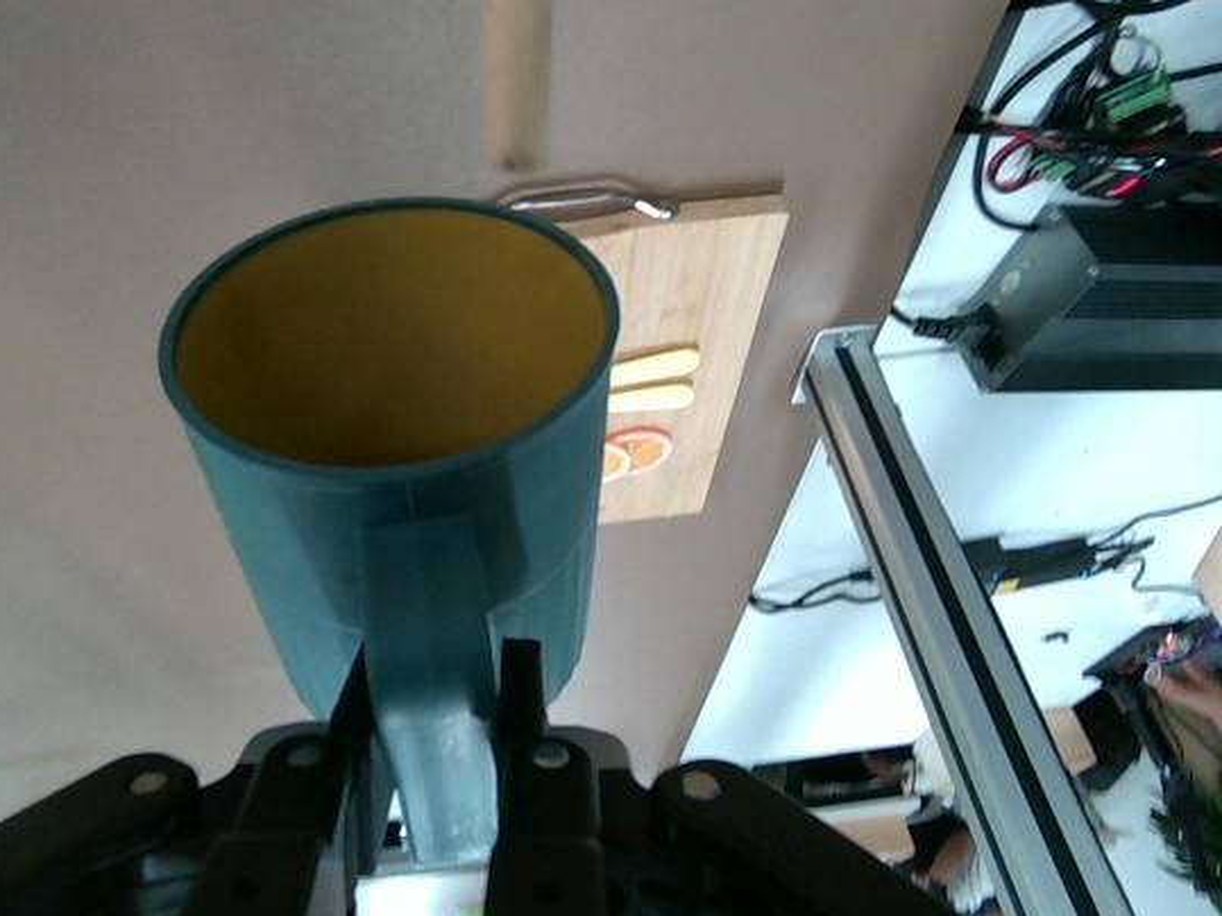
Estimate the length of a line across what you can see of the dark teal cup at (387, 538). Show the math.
Actual size ~ 6.6 cm
Edges: (255, 595), (602, 448)
Apparent size = sqrt((602 - 255)**2 + (595 - 448)**2) = 377 px
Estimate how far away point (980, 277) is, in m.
0.565
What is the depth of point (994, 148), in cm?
48.0
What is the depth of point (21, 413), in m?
0.551
